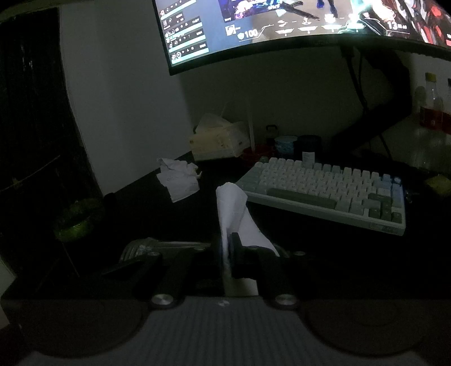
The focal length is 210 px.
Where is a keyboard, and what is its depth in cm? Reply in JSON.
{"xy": [362, 198], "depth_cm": 28.6}
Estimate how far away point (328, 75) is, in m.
0.418
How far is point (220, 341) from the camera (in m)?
0.039
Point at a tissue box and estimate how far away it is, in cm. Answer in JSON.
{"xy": [227, 140], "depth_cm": 52.3}
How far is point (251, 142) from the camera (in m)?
0.519
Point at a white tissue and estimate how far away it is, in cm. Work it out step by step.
Position in the image: (179, 177)
Edge pixels: (158, 180), (197, 180)
Apparent span = 197 - 158 = 39 px
Physical span: about 8.5 cm
Depth = focal length * physical span / apparent span = 210 * 8.5 / 39 = 45.8 cm
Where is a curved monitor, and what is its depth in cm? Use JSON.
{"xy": [201, 32], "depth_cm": 30.0}
